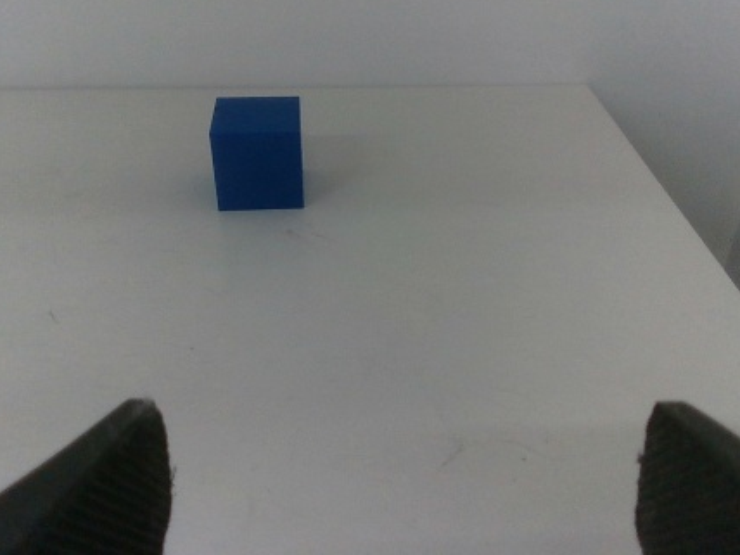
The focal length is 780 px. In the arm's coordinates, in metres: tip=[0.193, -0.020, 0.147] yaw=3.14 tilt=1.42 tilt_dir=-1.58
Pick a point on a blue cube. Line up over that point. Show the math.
Blue cube: at (256, 121)
Where the gripper would land: below the image
Gap right in the image ≈ -0.069 m
Gap up in the image ≈ 0.342 m
Image right, in the arm's axes = (cos(yaw), sin(yaw)) = (cos(3.14), sin(3.14)) = (-1.000, 0.002)
Image up, in the arm's axes = (-sin(yaw), cos(yaw)) = (-0.002, -1.000)
Move = gap right × image right + gap up × image up = -0.069 × (-1.000, 0.002) + 0.342 × (-0.002, -1.000) = (0.068, -0.342) m
Goal = tip + move = (0.193, -0.020) + (0.068, -0.342) = (0.261, -0.362) m
Length of the move = √(0.068² + (-0.342)²) = 0.349 m
Lined up before the move (within 0.02 m)? 0.349 ≥ 0.02, so no
